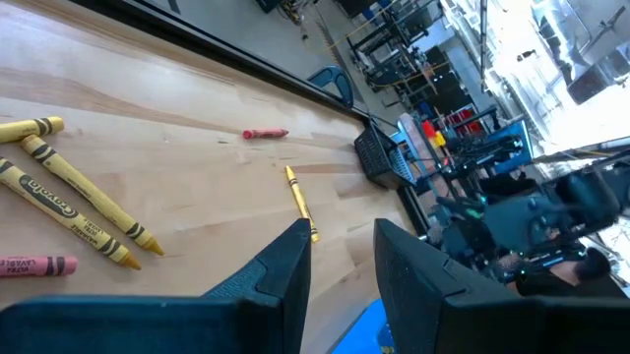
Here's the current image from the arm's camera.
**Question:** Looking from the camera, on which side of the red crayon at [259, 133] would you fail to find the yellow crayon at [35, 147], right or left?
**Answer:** right

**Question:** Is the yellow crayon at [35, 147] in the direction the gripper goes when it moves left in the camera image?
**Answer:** yes

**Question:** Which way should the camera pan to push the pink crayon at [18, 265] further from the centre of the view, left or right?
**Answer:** right

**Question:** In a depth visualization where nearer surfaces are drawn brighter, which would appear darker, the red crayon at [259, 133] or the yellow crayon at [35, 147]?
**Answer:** the red crayon

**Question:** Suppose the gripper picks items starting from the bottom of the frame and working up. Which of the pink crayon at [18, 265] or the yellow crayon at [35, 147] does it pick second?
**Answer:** the yellow crayon

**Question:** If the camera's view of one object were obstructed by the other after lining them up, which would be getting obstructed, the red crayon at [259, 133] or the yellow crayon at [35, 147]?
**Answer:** the red crayon

